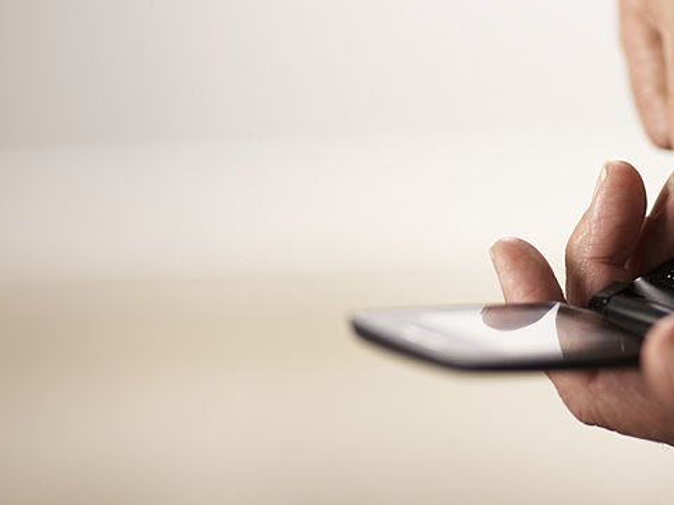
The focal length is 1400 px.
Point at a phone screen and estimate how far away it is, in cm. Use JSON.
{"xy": [501, 338], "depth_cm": 36.8}
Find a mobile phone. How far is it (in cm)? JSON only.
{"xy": [595, 321], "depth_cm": 40.5}
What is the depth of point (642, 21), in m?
0.552
